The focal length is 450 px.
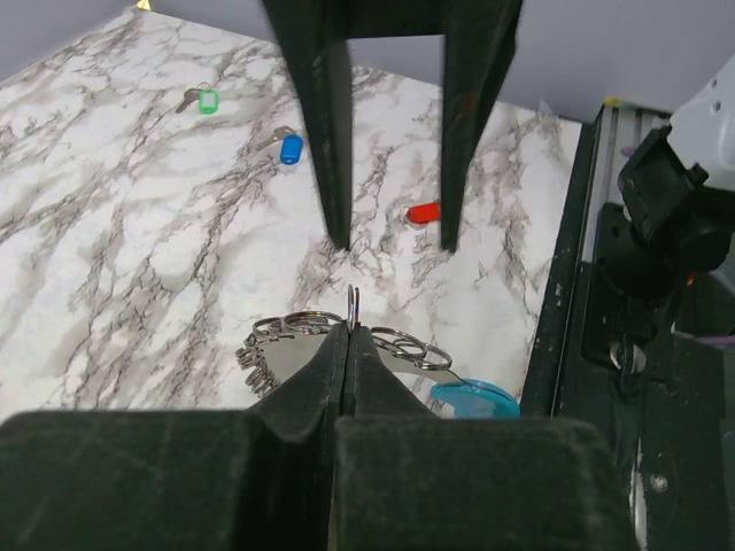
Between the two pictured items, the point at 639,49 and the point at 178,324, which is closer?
the point at 178,324

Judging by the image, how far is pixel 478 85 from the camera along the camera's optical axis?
106 millimetres

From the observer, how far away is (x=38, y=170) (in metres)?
0.482

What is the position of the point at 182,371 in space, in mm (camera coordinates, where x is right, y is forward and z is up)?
(-150, 356, -72)

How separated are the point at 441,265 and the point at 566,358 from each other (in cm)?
13.7

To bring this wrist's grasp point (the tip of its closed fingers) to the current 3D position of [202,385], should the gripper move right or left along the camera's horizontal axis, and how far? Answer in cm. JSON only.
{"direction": "left", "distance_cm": 12.5}

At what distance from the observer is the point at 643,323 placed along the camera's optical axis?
1.283 feet

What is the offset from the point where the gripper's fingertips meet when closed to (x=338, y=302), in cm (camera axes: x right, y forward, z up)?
(-2.2, 25.2, 0.0)

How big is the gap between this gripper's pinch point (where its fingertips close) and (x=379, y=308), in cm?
25.1

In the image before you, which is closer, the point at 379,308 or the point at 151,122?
the point at 379,308

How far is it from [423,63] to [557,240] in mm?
342

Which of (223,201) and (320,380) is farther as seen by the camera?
(223,201)

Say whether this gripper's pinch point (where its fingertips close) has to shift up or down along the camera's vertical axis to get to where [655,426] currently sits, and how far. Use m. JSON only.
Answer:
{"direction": "down", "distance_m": 0.094}

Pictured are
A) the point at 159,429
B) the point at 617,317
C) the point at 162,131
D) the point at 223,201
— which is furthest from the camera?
the point at 162,131

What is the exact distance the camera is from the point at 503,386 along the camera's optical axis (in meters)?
0.362

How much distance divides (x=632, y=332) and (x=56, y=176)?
59.3 cm

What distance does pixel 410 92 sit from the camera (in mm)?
601

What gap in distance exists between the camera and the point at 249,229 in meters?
0.446

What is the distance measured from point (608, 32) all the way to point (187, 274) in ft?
1.844

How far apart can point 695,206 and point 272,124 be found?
442 millimetres

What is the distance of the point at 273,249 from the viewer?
433mm

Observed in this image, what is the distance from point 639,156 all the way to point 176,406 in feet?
1.317

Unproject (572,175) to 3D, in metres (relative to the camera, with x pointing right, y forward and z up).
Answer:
(0.234, 0.519, 0.123)

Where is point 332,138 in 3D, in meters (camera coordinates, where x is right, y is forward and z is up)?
(-0.010, 0.117, 0.037)

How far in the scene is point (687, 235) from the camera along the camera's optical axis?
12.41 inches

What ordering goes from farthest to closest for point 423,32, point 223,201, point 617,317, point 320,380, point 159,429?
1. point 223,201
2. point 617,317
3. point 423,32
4. point 320,380
5. point 159,429

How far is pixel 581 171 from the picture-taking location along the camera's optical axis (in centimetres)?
52.4
